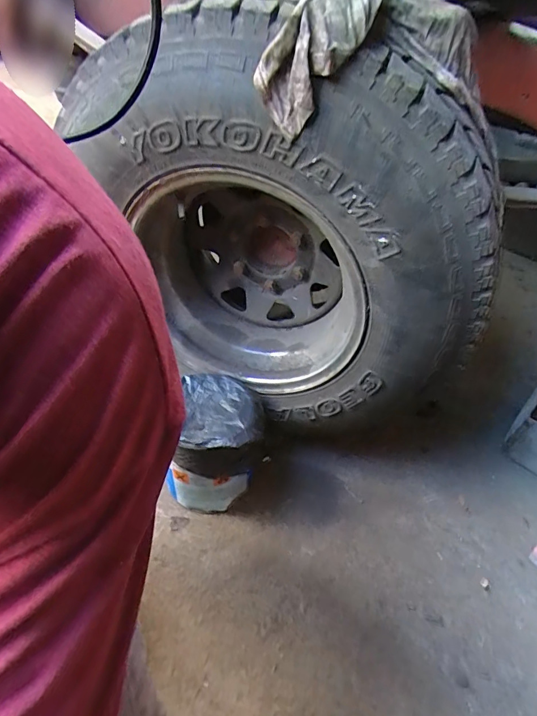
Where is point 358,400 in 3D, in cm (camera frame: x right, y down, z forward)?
(15.4, 7.2, 73.6)

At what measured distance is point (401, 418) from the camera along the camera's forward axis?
994 mm

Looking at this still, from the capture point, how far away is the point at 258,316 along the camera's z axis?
2.918ft

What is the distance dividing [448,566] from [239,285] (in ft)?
2.17

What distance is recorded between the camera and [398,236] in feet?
1.70

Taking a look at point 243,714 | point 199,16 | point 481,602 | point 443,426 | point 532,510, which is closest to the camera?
point 199,16

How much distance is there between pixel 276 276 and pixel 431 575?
615 mm

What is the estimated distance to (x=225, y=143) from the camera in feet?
1.64

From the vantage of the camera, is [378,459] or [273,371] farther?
[378,459]

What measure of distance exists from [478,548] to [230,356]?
597 millimetres

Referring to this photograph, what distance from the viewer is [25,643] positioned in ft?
0.56

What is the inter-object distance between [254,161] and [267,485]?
0.62m

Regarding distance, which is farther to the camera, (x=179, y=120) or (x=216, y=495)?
(x=216, y=495)

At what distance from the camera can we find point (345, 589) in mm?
738

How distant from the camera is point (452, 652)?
27.36 inches

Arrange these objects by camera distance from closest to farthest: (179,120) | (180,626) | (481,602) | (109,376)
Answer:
(109,376) → (179,120) → (180,626) → (481,602)

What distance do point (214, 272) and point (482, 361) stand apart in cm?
75.7

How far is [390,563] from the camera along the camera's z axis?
77.5 cm

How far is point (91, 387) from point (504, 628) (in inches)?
33.67

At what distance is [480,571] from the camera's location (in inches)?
31.27

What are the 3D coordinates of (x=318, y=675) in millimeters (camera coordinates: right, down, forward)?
(74, 475, 658)

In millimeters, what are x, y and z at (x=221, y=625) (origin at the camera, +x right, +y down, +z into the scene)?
(-74, 422, 694)
